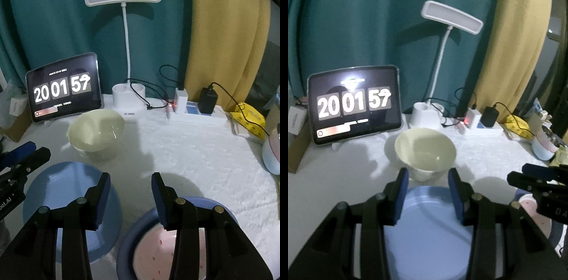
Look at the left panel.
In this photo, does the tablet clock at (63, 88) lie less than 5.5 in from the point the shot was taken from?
No.
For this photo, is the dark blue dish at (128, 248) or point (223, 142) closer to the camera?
The dark blue dish at (128, 248).
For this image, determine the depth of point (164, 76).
13.9 in.
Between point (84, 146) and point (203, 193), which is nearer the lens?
Point (203, 193).
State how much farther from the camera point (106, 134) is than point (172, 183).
3.1 in.
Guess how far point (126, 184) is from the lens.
9.6 in.
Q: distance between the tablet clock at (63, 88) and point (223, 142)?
18.6 in.
